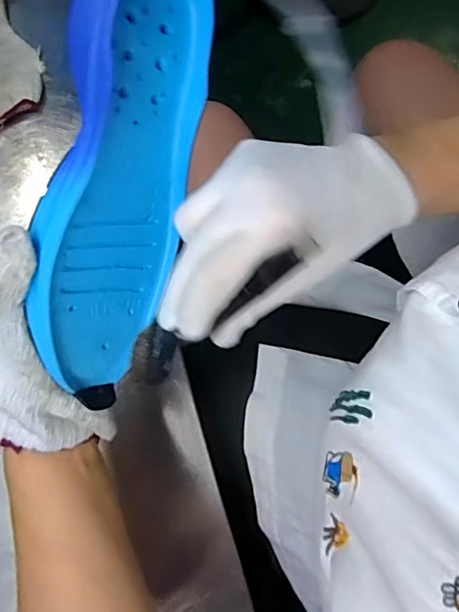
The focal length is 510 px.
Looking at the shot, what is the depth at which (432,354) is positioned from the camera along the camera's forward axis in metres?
0.26

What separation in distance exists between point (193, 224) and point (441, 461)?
150 millimetres

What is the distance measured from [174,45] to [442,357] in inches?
8.59

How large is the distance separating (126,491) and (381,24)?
1.43m

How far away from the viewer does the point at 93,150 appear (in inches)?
10.52

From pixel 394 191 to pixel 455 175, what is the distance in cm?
4.3

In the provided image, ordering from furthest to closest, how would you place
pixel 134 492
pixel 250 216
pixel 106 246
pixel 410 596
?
pixel 134 492 > pixel 106 246 > pixel 250 216 > pixel 410 596

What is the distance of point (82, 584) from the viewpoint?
0.30 metres

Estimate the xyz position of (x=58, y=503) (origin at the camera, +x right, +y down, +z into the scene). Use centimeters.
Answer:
(-9.5, 10.3, 30.2)

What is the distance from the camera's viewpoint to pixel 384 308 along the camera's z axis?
0.37 metres

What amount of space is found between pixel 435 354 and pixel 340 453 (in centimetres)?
6.7

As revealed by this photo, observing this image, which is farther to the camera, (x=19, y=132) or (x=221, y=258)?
(x=19, y=132)

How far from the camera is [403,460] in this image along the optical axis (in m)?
0.24

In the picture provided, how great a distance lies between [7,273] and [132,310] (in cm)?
9.2

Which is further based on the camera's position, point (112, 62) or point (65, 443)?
point (65, 443)

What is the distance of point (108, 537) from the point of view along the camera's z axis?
12.15 inches

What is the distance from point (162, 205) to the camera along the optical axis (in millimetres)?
322

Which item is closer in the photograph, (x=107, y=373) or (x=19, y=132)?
(x=107, y=373)

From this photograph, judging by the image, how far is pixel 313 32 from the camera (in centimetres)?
23.6

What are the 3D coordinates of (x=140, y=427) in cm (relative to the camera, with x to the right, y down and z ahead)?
(-8.6, 10.6, 50.6)

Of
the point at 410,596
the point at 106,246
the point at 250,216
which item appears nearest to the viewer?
the point at 410,596

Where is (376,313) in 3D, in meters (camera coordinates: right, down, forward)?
(0.097, 0.001, 0.369)

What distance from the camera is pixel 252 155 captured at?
260mm
